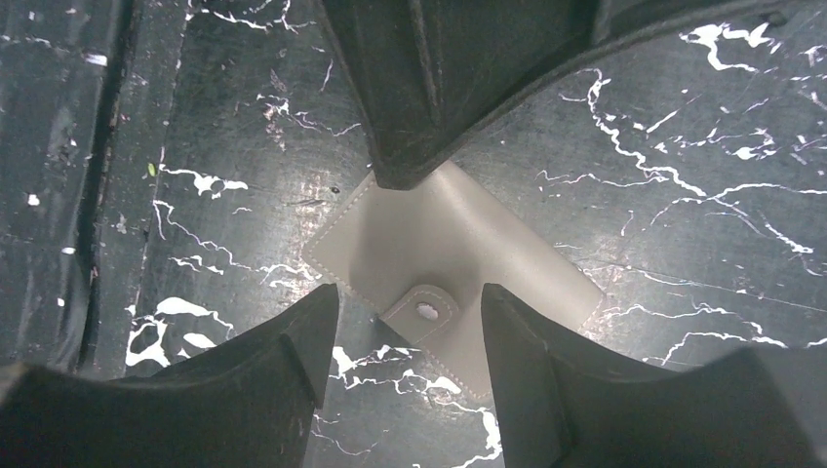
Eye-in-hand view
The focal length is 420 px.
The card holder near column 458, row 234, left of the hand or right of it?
right
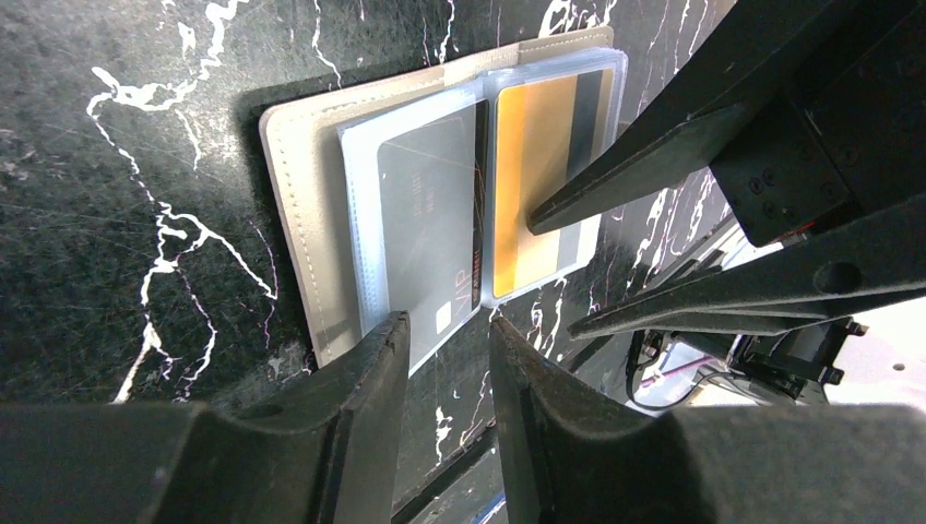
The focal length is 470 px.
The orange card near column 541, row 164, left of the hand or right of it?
right
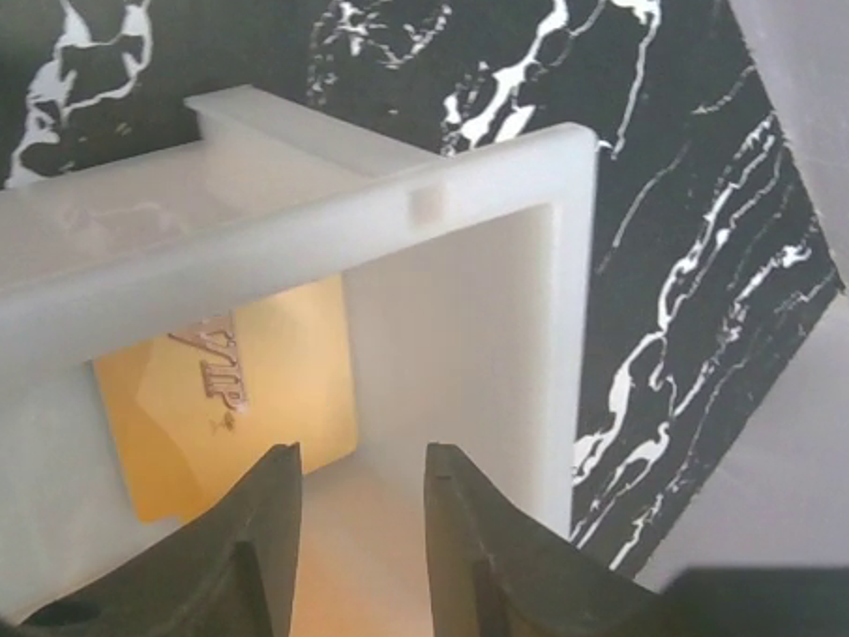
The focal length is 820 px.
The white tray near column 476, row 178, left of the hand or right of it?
right
